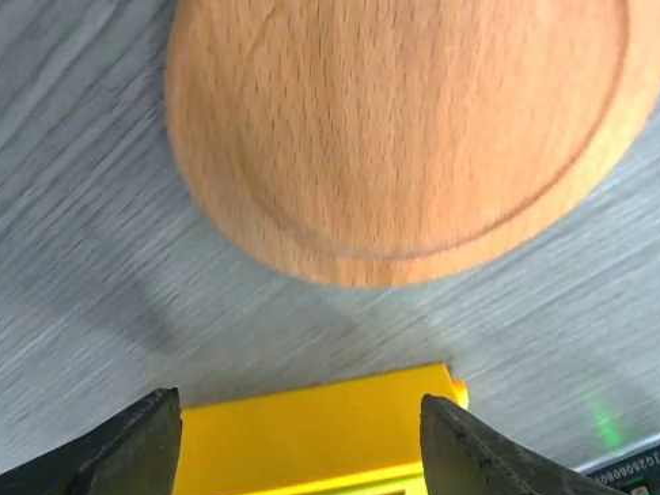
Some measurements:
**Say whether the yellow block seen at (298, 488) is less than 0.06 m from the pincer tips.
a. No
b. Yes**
b

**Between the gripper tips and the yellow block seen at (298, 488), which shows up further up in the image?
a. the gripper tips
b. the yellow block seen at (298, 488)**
a

